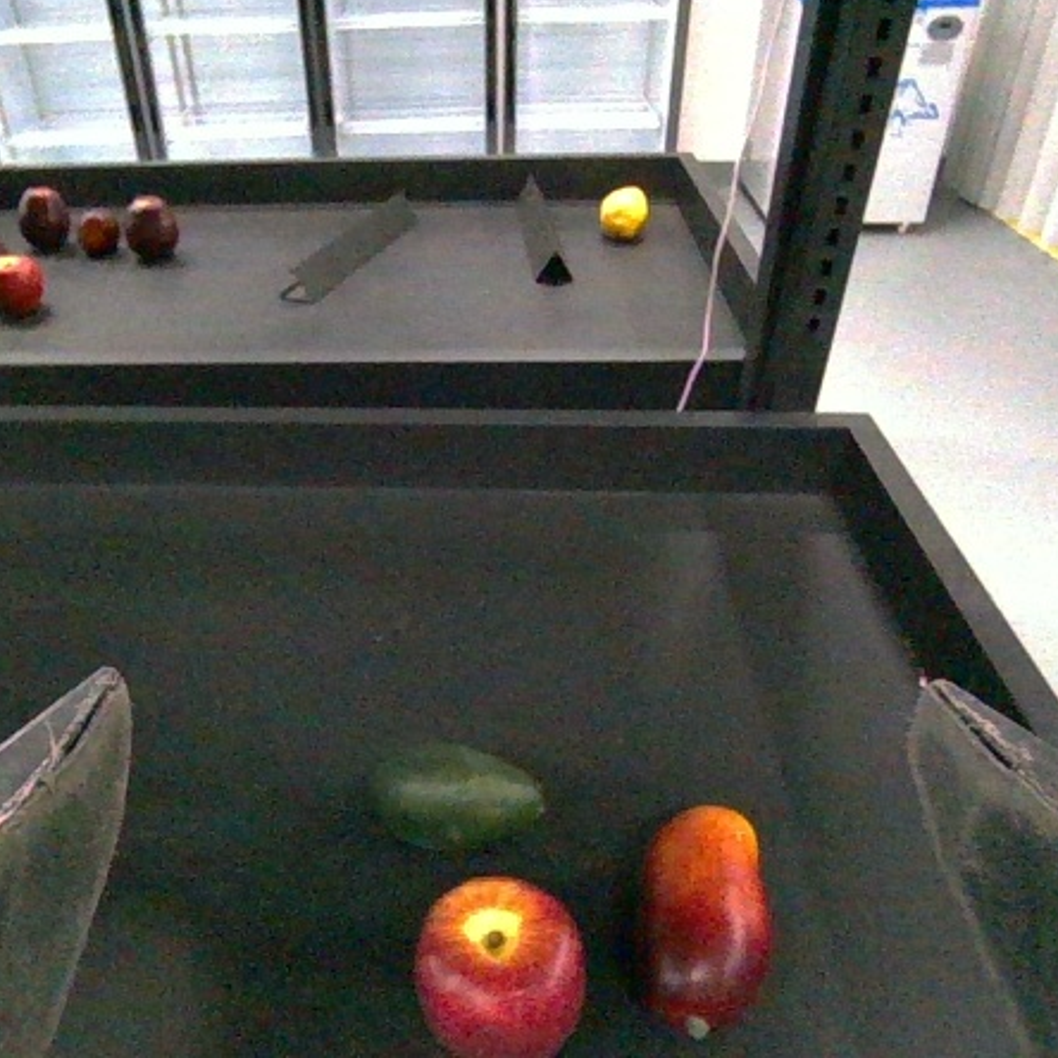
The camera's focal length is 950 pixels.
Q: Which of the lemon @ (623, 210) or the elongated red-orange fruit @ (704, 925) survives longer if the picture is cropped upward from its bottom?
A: the lemon
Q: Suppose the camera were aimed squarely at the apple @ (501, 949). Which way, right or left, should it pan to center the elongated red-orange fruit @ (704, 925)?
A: right
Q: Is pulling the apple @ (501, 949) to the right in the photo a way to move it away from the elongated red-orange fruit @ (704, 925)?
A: no
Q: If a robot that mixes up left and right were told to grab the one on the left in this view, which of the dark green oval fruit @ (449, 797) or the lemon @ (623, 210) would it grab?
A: the lemon
